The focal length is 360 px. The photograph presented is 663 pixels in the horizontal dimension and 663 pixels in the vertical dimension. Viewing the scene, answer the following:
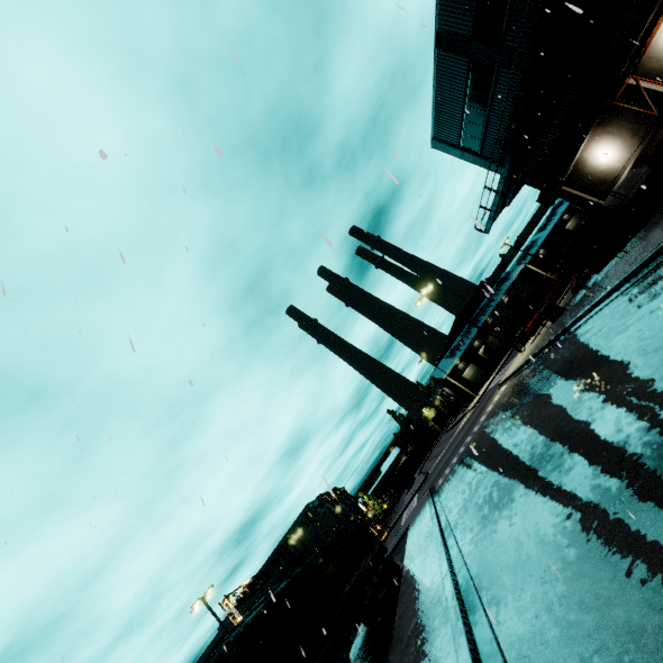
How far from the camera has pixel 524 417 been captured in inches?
593

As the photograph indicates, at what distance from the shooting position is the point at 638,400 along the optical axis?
6610 mm

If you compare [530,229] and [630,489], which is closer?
[630,489]

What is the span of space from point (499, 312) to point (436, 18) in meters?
37.3

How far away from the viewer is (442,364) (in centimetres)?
6334

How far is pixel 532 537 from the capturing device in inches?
281

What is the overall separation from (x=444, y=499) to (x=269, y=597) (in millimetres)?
13417

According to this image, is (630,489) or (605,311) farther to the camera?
(605,311)

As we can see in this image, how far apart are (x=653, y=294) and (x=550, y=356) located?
32.0 feet

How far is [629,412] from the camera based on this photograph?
663 centimetres

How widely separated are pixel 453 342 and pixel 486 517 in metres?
57.5

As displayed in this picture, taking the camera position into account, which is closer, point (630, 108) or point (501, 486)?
point (501, 486)

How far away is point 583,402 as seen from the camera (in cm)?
933

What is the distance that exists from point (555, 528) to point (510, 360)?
41011 mm

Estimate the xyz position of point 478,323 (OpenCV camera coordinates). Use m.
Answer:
(25.43, -1.49, 61.49)

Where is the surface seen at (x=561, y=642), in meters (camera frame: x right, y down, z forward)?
(2.88, 3.86, 4.49)

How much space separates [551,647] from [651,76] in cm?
2385

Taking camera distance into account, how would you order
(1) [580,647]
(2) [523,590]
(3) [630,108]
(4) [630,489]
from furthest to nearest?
(3) [630,108] > (2) [523,590] > (4) [630,489] > (1) [580,647]

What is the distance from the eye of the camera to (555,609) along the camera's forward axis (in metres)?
5.00

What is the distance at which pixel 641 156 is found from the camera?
17681mm

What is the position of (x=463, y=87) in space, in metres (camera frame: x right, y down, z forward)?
(8.83, -16.15, 23.53)

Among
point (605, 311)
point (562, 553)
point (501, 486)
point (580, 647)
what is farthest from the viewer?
point (605, 311)

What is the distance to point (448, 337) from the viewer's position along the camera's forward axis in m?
66.0
